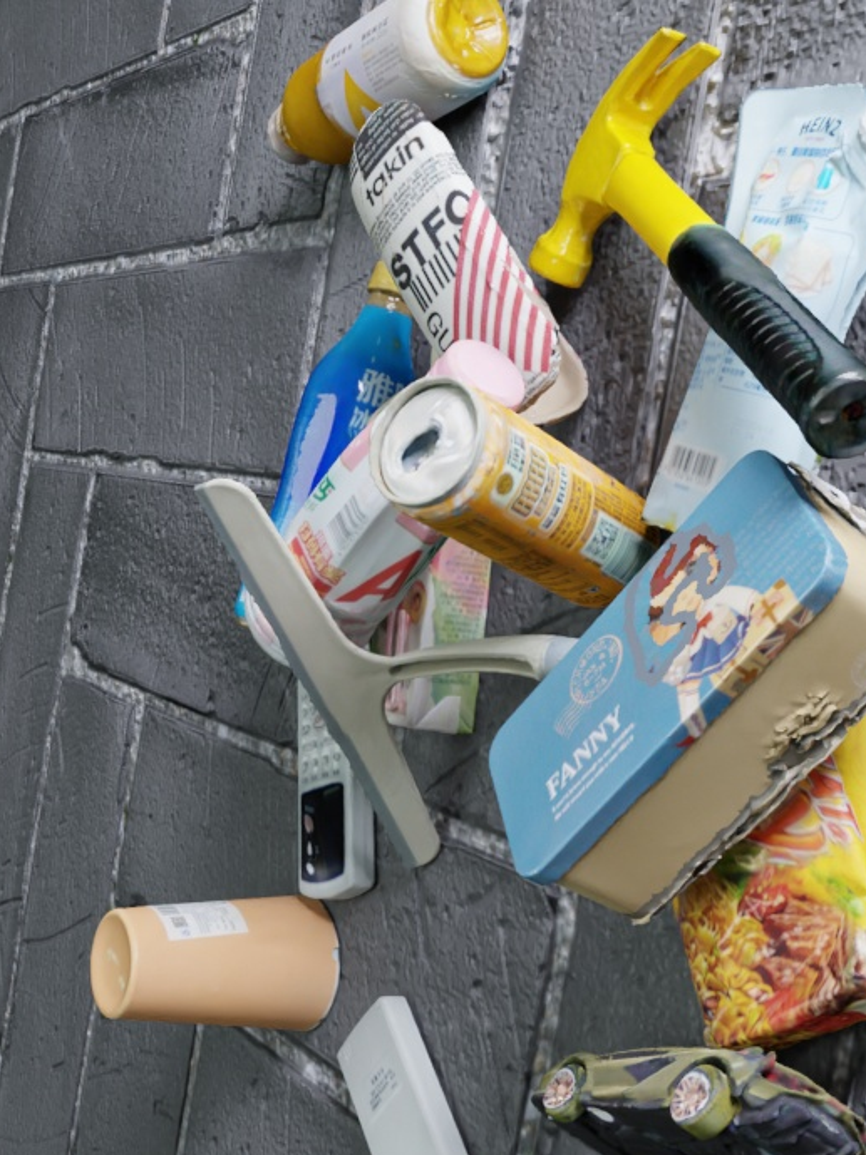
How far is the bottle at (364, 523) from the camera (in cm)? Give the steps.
Edge pixels: (506, 358), (269, 655)
Real size: about 18.0 cm
Size in the image = sqrt((506 - 269)^2 + (655 - 358)^2) = 380 px
Focal length: about 1540 px
Distance from the camera = focal length * real size / size in the image = 1540 * 18.0 / 380 = 72.9 cm
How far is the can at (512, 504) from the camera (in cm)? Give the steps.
Edge pixels: (375, 416), (644, 563)
Real size: about 13.0 cm
Size in the image = sqrt((644 - 375)^2 + (563 - 416)^2) = 307 px
Distance from the camera = focal length * real size / size in the image = 1540 * 13.0 / 307 = 65.2 cm
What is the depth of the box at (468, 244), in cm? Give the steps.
Edge pixels: (373, 112), (556, 422)
Real size: about 17.1 cm
Size in the image = sqrt((556 - 373)^2 + (422 - 112)^2) = 360 px
Distance from the camera = focal length * real size / size in the image = 1540 * 17.1 / 360 = 73.2 cm
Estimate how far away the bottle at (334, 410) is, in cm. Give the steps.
Edge pixels: (402, 303), (271, 520)
Real size: about 14.2 cm
Size in the image = sqrt((402 - 271)^2 + (520 - 303)^2) = 253 px
Distance from the camera = focal length * real size / size in the image = 1540 * 14.2 / 253 = 86.4 cm
